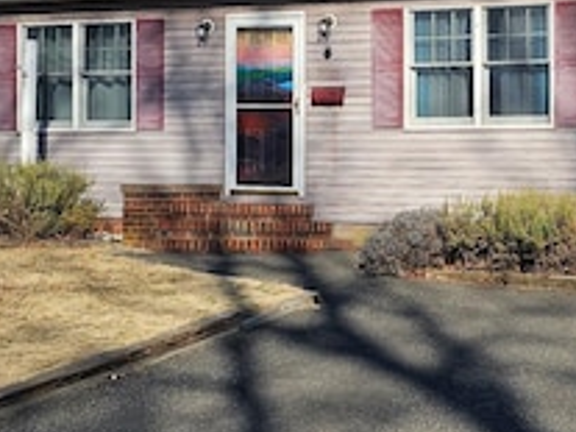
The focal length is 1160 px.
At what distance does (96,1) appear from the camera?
49.6 ft

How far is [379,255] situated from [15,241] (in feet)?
14.8

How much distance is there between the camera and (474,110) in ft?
42.7

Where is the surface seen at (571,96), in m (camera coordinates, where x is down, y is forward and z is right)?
(-1.30, 12.39, 3.08)

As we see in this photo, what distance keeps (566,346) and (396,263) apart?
3.34 m

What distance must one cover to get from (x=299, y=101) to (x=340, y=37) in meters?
0.94

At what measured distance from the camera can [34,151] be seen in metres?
15.8

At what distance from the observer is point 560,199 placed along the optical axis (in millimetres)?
11084

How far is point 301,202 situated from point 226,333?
221 inches

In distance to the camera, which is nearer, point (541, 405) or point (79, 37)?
point (541, 405)

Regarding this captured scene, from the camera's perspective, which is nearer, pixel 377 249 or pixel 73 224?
pixel 377 249

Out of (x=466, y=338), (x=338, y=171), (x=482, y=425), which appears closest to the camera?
(x=482, y=425)

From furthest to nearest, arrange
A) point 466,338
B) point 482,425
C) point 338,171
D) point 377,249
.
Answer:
point 338,171
point 377,249
point 466,338
point 482,425

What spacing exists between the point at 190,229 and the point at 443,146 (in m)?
3.00

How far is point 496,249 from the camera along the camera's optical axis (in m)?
10.9

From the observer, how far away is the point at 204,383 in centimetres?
721

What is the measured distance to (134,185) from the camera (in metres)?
14.6

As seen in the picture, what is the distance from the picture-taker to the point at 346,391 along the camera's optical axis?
22.7 feet

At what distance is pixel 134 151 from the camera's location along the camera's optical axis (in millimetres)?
15121

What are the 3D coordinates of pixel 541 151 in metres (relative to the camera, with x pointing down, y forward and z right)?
(-0.70, 12.62, 2.79)

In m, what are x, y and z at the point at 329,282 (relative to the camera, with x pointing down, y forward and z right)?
(0.62, 10.91, 0.40)

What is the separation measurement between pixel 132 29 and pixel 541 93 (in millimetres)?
5408

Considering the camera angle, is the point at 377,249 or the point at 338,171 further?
the point at 338,171
